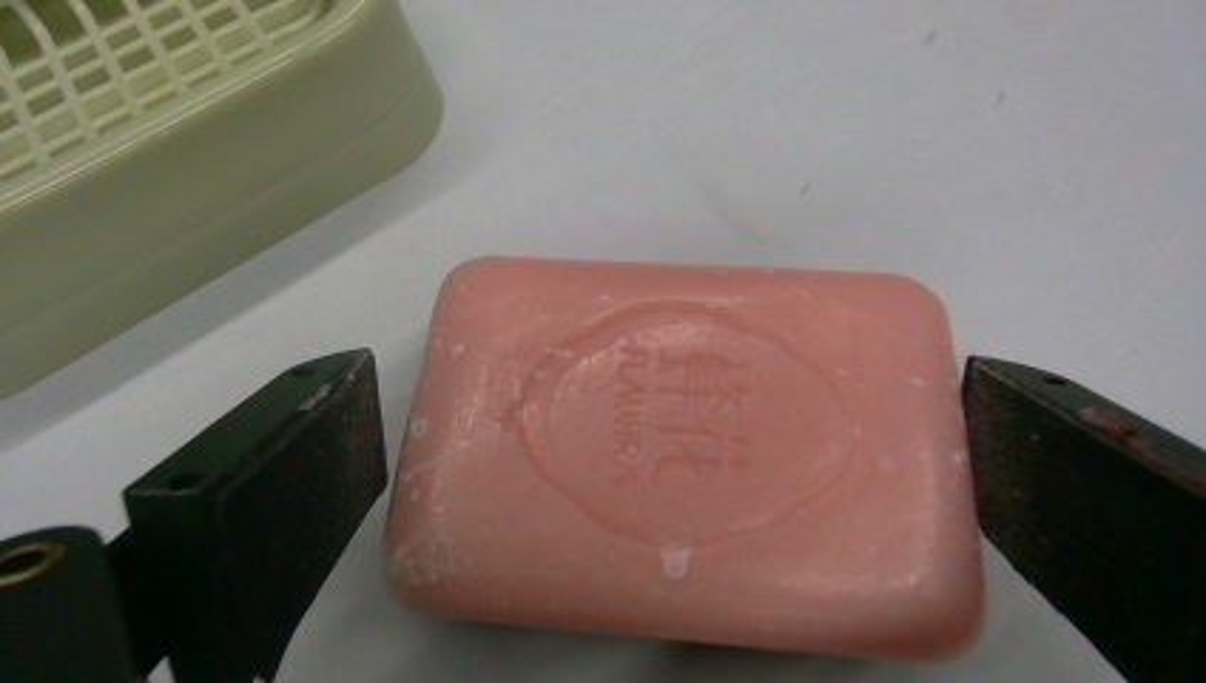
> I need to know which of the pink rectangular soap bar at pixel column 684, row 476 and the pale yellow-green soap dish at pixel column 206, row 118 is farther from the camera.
the pale yellow-green soap dish
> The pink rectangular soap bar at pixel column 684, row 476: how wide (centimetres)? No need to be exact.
7 cm
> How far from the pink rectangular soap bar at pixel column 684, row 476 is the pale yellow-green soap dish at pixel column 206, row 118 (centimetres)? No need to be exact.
10 cm
